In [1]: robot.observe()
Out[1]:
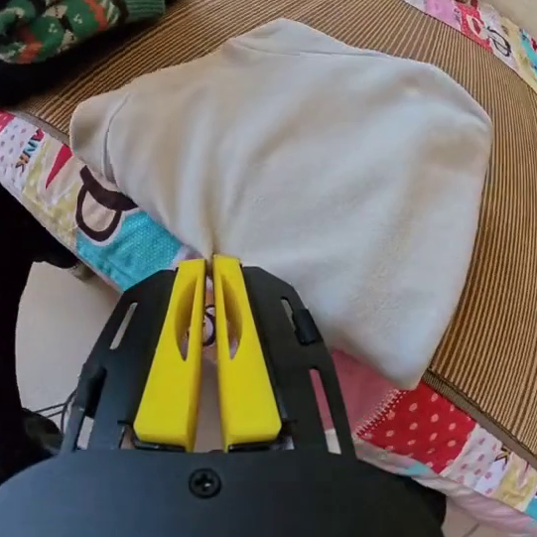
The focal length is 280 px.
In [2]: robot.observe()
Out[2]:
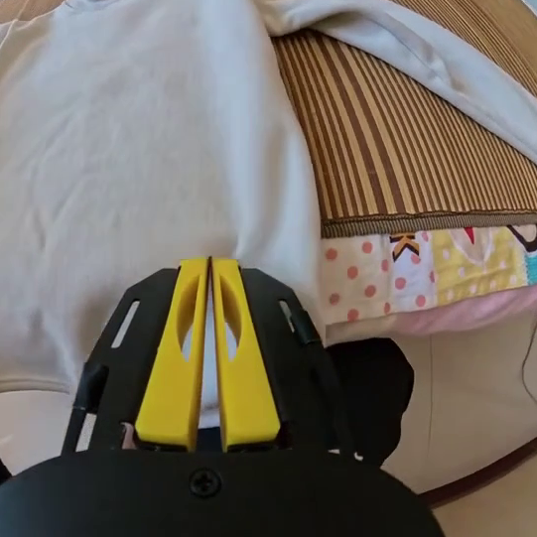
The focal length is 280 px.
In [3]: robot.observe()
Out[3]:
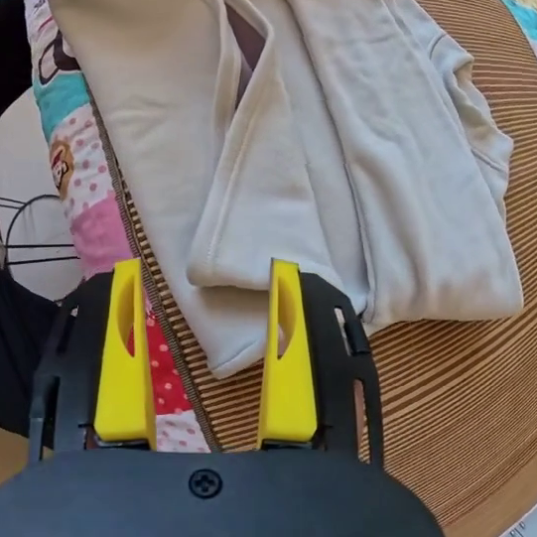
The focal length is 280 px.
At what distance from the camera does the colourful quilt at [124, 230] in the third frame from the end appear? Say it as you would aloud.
Twenty-four centimetres.
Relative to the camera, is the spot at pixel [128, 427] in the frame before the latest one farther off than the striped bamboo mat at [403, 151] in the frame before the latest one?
No.
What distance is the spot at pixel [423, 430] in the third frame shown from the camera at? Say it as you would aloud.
Thirty centimetres.
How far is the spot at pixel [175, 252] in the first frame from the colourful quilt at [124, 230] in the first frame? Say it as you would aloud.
Six centimetres.
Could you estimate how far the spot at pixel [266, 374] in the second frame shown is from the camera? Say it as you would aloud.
Seven centimetres.
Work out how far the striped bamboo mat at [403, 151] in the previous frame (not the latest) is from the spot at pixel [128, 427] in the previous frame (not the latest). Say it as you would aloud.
Twenty-seven centimetres.
